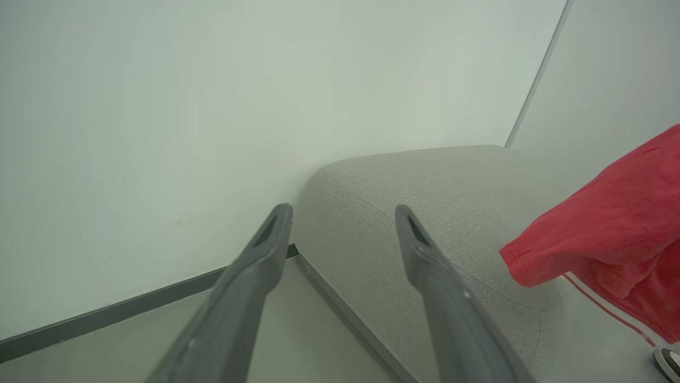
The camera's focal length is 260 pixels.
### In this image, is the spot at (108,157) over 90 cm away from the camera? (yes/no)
no

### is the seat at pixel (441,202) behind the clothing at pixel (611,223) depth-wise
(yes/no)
yes

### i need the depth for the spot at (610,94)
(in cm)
around 88.7 cm

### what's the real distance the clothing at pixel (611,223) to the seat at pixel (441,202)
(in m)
around 0.271 m

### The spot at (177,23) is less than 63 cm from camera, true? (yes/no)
yes

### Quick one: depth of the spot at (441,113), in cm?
around 91.1 cm

